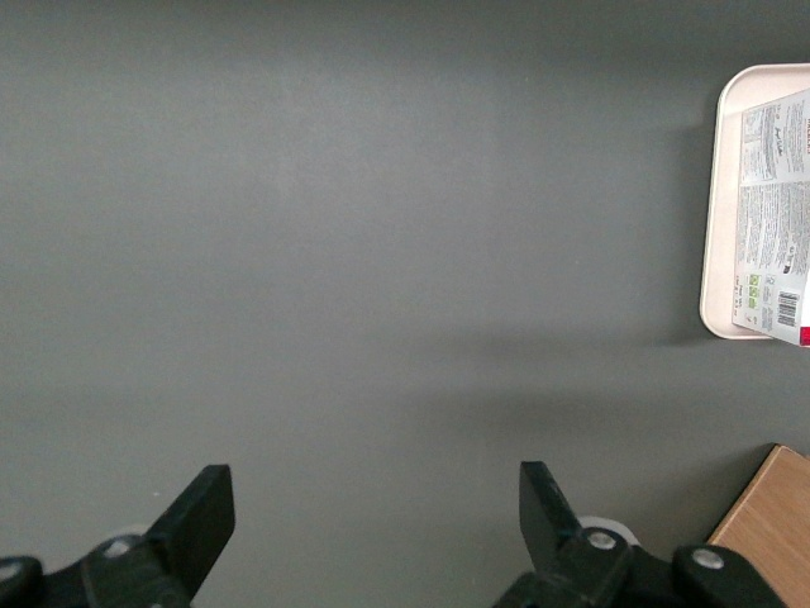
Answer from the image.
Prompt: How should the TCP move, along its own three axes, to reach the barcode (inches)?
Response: 13.7 inches right, 0.6 inches up and 10.6 inches forward

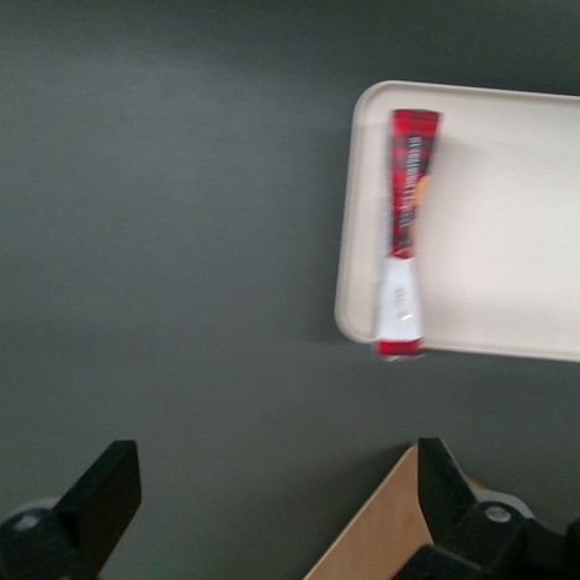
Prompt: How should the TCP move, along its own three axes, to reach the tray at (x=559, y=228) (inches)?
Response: 10.6 inches right, 2.4 inches up and 13.3 inches forward

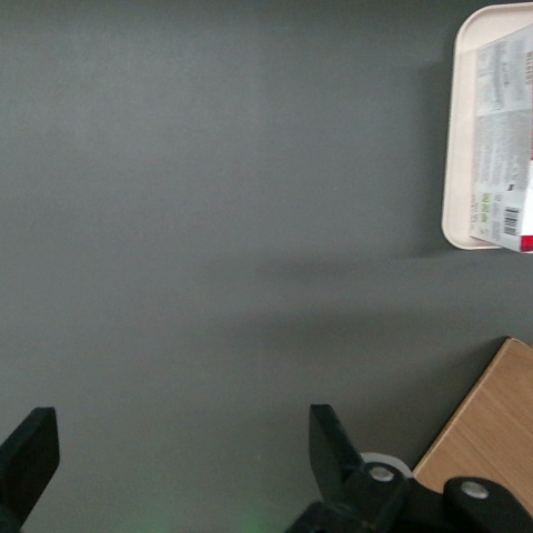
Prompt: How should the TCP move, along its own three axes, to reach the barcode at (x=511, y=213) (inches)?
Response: 12.7 inches right, 2.6 inches up and 11.5 inches forward

